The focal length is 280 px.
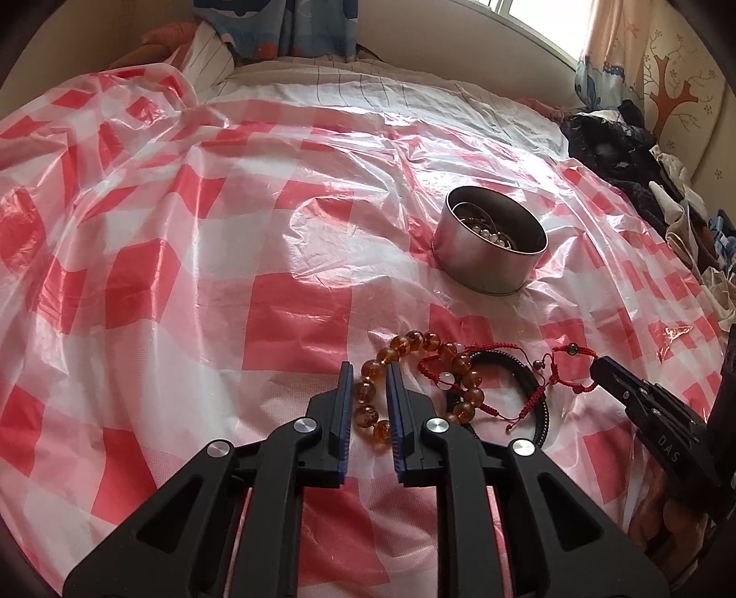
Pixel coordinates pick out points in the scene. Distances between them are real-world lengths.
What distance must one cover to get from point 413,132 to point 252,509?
487mm

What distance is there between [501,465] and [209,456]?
81 millimetres

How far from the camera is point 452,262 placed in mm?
223

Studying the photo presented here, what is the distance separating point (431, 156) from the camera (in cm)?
35.3

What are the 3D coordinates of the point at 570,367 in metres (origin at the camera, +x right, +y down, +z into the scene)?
(0.167, 0.055, 0.183)

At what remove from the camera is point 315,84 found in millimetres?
544

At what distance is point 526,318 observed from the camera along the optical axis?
0.689ft

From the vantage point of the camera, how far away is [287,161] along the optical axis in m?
0.239

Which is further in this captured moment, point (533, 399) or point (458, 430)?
point (533, 399)

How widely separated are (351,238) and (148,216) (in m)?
0.155

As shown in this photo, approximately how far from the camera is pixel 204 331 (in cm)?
13.7

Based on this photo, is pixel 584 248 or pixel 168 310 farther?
pixel 584 248

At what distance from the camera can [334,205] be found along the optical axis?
20.8 centimetres

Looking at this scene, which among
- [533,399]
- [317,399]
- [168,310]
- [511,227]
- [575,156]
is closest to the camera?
[317,399]

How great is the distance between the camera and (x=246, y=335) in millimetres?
140

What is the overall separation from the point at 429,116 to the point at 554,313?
548mm

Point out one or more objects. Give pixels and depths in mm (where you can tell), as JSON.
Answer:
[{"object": "crinkled red-and-white checked plastic sheet", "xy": [295, 318], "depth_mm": 145}, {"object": "amber bead bracelet", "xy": [407, 342]}]

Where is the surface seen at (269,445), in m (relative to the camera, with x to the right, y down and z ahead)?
(-0.026, 0.040, 0.068)
